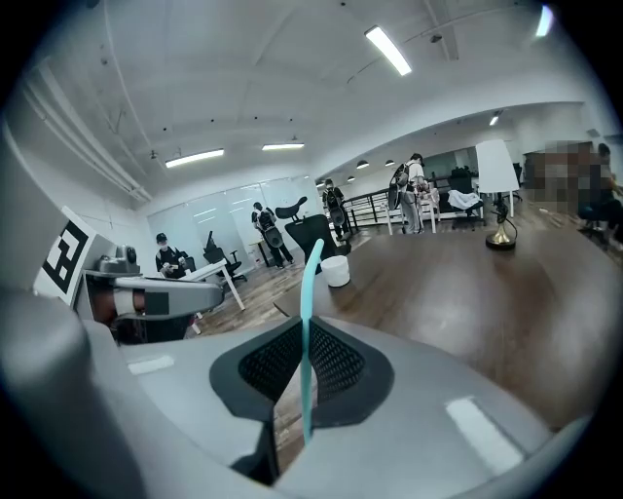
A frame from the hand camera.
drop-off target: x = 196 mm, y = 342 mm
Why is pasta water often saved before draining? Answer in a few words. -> To thicken and loosen sauces
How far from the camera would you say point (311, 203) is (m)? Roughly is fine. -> Approx. 5.2 meters
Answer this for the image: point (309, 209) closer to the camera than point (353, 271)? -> No
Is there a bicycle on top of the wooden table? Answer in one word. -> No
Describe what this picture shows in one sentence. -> A fisheye view from a gripper holding a thin teal strip beside a brown table, in a bright office where several people are standing or sitting in the background.
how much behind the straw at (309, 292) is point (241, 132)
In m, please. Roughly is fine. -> Approx. 2.9 meters
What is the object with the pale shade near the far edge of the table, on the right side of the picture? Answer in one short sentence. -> It is a table lamp with a gold-coloured base.
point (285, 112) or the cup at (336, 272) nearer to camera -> The cup at (336, 272)
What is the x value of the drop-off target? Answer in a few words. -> 196 mm
